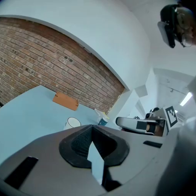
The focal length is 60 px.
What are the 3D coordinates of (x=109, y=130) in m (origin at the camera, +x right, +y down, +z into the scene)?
(0.019, 0.052, 0.088)

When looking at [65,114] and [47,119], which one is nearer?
[47,119]

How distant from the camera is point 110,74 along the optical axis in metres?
0.881

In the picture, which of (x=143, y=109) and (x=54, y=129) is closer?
(x=54, y=129)

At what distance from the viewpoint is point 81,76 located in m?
0.696

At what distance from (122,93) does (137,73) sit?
49.1cm

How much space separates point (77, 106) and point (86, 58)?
1.946 feet

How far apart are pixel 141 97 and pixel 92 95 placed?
4.220 feet

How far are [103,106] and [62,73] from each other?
836 mm

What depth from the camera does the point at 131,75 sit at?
91.2 cm

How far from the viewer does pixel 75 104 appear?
0.524 m

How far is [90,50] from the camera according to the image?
1.823 feet

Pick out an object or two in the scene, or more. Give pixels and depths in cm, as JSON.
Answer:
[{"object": "white cup", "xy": [73, 122], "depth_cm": 27.8}]

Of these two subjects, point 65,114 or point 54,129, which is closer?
point 54,129

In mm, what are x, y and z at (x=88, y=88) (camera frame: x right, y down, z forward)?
(-136, -138, 795)

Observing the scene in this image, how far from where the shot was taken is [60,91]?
0.627m

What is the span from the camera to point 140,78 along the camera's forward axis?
0.973m

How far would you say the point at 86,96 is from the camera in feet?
2.731
